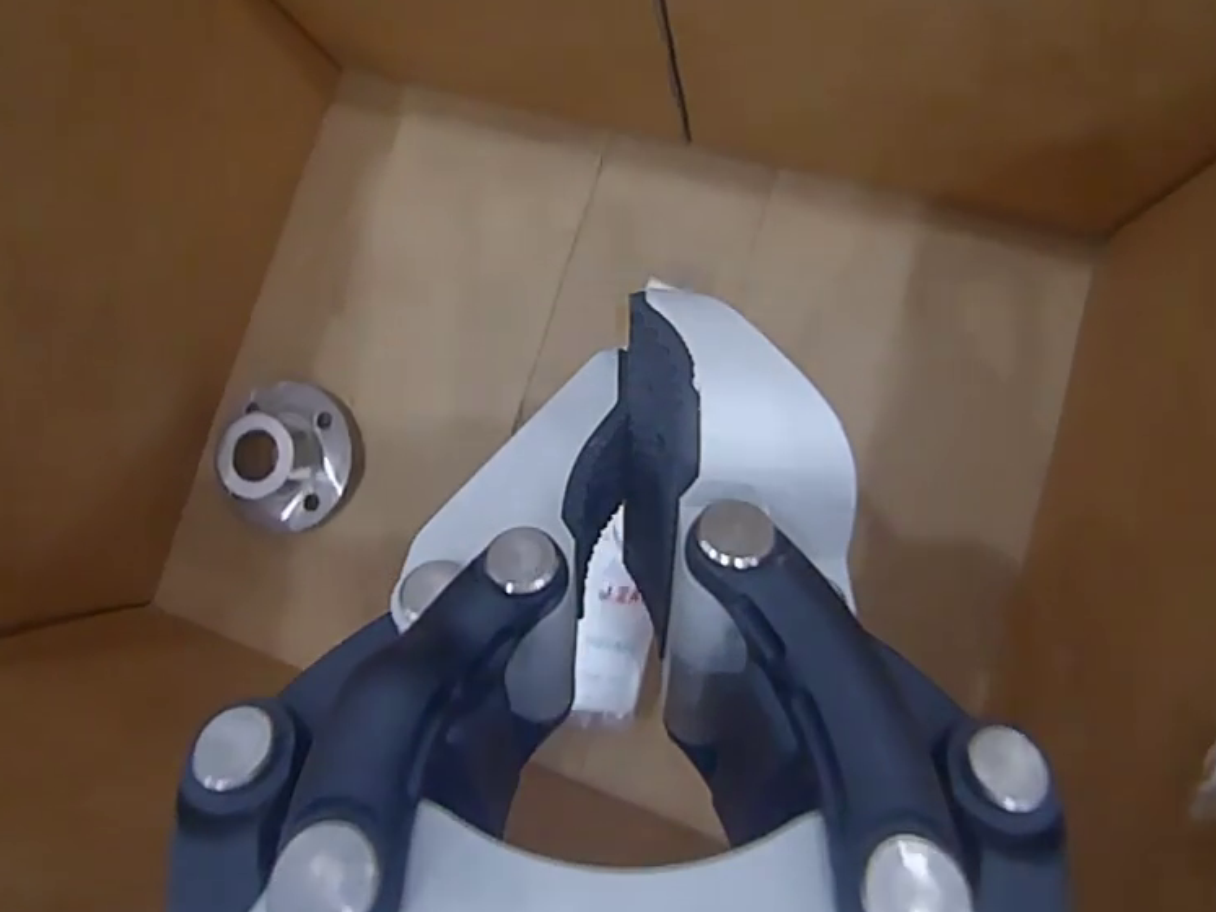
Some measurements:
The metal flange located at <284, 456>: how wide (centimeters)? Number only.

4.8

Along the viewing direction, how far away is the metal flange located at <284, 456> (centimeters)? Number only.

27.1

